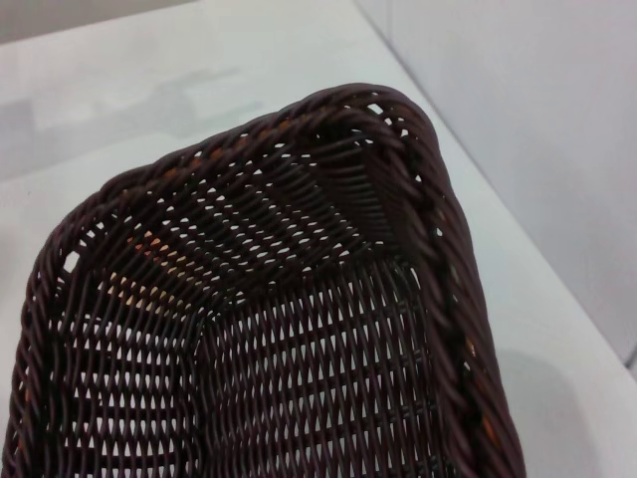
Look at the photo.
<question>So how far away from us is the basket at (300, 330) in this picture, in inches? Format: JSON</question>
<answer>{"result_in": 13.8}</answer>
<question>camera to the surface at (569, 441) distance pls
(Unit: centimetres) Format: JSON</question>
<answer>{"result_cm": 35.5}</answer>
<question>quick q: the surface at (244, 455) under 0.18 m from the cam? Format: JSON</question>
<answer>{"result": false}</answer>
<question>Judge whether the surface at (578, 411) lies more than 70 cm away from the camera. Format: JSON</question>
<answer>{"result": false}</answer>
